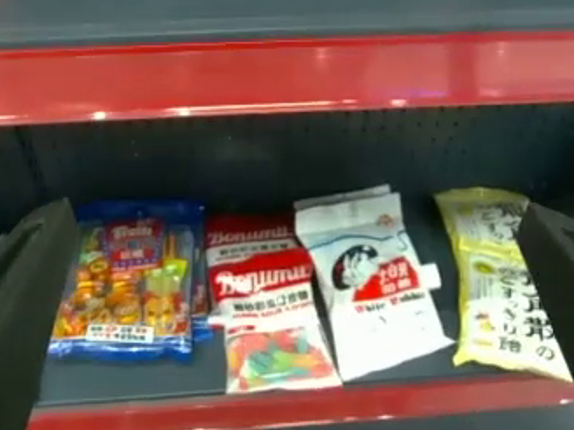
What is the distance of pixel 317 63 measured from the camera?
1.107 ft

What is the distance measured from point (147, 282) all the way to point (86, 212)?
0.154m

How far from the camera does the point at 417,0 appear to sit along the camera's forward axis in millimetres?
363

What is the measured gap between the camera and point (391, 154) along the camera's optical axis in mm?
794

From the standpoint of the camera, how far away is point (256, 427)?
24.59 inches

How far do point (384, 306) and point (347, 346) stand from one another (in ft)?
0.214

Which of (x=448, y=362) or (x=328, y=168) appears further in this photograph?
(x=328, y=168)

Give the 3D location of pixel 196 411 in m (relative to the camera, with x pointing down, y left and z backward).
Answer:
(0.216, 0.099, -0.612)

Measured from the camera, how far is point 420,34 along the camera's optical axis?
1.122ft

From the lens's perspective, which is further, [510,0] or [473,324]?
[473,324]

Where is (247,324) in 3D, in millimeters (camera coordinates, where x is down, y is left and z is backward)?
(125, 45, -646)

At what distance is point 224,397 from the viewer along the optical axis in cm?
61.6

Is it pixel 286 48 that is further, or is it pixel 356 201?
pixel 356 201

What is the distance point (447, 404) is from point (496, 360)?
0.075 metres

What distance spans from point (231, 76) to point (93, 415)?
0.436m

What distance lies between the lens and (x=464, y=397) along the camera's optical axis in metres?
0.656

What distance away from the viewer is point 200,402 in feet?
2.006

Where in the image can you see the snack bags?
(128, 280)
